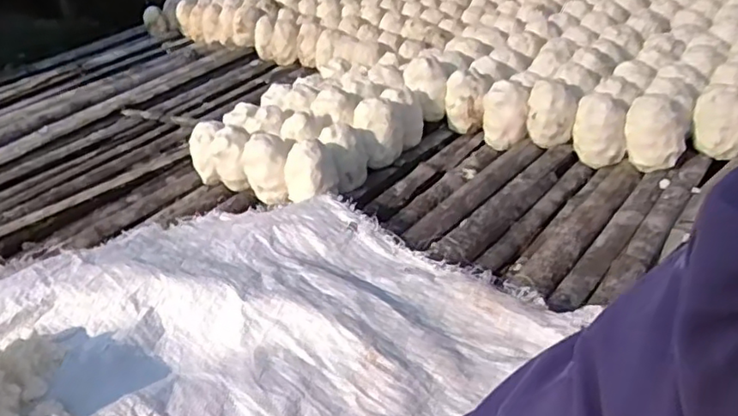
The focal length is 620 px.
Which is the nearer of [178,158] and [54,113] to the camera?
[178,158]

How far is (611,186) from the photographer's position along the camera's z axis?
917 millimetres

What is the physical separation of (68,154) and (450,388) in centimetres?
93.8

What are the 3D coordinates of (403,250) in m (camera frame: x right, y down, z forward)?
(0.046, 0.056, 0.815)

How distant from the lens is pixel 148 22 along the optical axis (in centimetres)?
167.9

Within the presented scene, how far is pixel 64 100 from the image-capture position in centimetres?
133.3

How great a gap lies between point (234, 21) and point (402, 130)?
0.69 metres

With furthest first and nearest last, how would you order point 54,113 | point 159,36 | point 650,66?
point 159,36
point 54,113
point 650,66

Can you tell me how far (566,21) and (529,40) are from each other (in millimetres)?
121

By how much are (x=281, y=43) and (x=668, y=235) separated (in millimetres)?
955

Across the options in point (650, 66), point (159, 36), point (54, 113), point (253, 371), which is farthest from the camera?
point (159, 36)

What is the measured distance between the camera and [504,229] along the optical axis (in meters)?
0.86

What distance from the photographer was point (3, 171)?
1.15 metres

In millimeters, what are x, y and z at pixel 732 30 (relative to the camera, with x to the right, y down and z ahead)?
(664, -324, 1125)

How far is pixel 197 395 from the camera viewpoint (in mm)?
664

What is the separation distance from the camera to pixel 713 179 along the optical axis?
91.0cm

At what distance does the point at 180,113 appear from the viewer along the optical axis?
1306 mm

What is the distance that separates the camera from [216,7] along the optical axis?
1576 millimetres

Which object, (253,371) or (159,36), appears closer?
(253,371)

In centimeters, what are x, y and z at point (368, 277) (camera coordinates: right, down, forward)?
(-0.1, 8.9, 79.2)

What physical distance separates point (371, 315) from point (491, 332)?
0.14 metres

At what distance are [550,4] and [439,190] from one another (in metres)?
0.58

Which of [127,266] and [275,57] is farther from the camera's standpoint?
[275,57]
